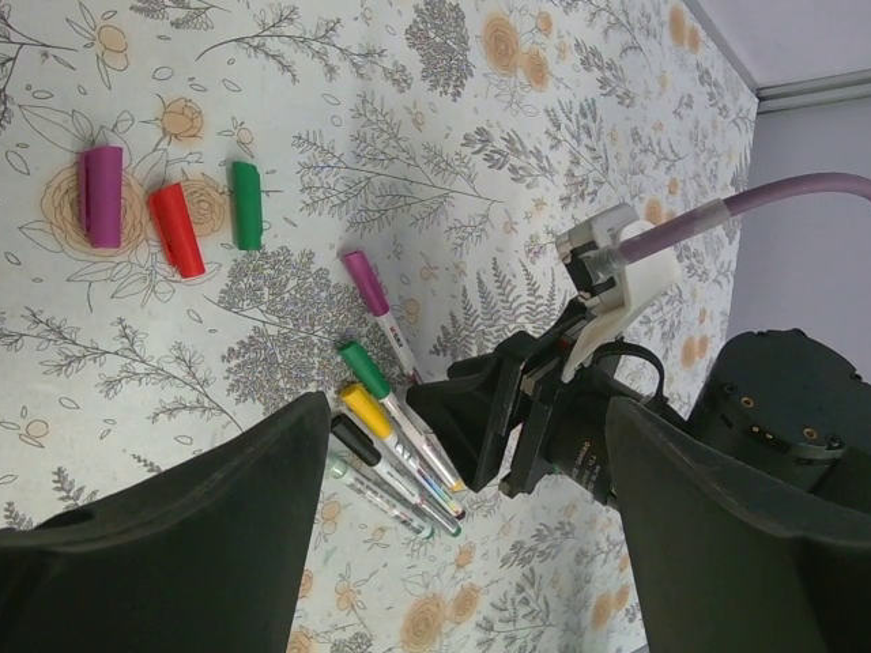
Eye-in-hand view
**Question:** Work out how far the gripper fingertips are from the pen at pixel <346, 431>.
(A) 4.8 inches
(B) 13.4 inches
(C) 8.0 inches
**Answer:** C

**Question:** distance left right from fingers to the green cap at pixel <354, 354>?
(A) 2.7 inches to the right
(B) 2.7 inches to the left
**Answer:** B

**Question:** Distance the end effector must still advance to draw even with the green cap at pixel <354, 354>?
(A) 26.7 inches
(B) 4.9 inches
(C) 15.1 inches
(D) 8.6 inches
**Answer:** B

